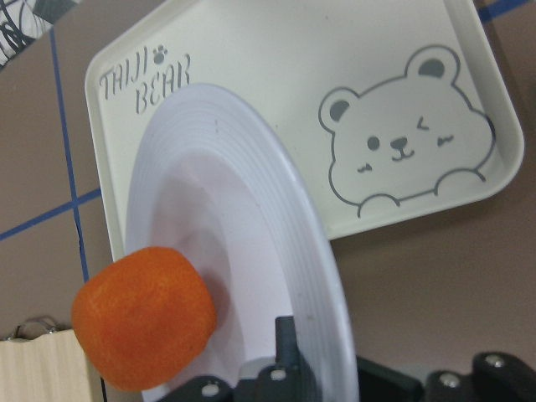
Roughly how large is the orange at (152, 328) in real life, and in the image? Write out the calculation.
Actual size ≈ 6.5 cm
Opposite edges: (106, 268), (182, 368)
Size in the image = √((182 - 106)² + (368 - 268)²) = 126 px
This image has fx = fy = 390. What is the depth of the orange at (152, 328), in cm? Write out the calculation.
Distance = focal length × actual size / size in the image = 390 × 6.5 / 126 = 20.1 cm
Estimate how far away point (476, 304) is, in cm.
25.0
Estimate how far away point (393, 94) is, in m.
0.281
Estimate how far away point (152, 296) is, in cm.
19.3
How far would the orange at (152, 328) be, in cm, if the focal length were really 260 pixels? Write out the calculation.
Distance = focal length × actual size / size in the image = 260 × 6.5 / 126 = 13.4 cm
